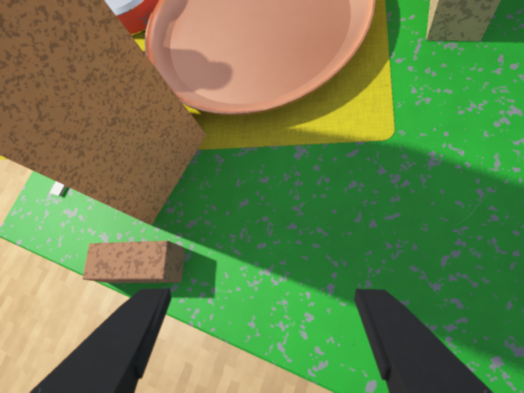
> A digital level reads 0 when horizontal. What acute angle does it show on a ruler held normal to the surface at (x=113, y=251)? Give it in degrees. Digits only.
90
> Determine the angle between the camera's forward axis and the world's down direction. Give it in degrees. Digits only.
23
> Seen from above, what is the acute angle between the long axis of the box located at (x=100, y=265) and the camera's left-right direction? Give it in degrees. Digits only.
1
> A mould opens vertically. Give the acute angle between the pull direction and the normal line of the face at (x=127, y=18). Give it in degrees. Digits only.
90
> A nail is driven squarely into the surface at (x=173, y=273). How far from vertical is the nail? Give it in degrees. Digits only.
90
